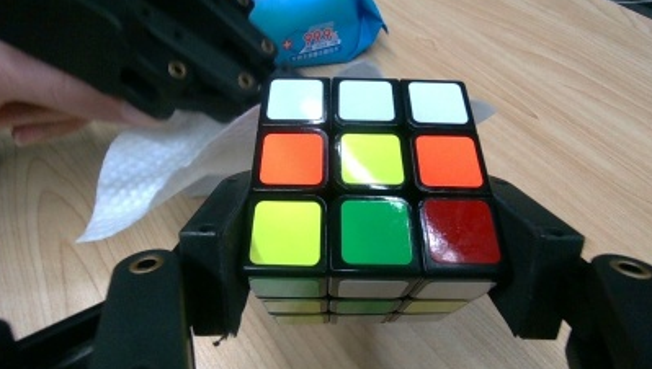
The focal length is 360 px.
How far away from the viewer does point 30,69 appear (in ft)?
0.353

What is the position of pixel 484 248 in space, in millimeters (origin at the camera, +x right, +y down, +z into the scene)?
(32, 13, 72)

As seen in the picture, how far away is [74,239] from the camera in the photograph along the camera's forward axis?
0.608ft

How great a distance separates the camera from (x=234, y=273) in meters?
0.072

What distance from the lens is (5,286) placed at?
0.171 meters

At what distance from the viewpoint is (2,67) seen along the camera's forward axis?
0.107 meters

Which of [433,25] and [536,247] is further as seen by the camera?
[433,25]

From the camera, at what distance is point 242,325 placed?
163mm

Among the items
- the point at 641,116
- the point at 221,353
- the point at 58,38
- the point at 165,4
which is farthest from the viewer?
the point at 641,116

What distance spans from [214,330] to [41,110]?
124mm

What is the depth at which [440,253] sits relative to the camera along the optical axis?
2.78 inches

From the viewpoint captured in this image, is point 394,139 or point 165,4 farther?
point 165,4

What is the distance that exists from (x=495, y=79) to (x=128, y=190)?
254mm

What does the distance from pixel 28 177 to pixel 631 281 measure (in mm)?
270

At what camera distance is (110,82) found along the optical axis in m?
0.107

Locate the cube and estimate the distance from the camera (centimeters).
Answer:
(371, 196), 7.3 centimeters

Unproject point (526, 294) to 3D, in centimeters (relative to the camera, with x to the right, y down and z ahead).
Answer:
(3.9, 2.1, 6.8)

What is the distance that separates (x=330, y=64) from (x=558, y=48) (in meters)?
0.189
